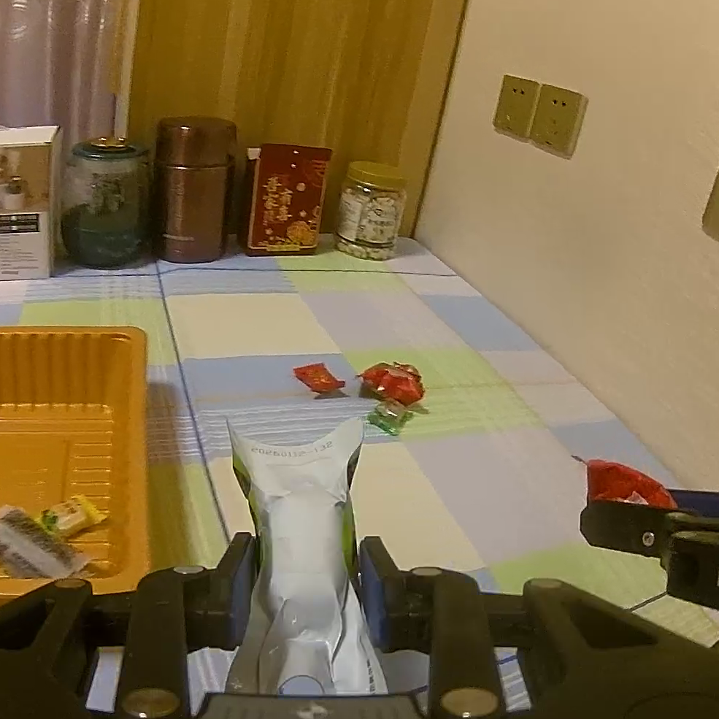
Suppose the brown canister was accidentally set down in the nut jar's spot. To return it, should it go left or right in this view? left
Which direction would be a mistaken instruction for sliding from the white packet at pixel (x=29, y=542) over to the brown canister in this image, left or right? left
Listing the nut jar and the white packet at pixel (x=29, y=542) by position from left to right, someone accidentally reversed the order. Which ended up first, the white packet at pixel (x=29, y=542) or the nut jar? the nut jar
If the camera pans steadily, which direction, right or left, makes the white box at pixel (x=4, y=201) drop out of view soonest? right
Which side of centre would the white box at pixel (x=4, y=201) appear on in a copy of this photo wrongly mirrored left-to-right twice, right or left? left
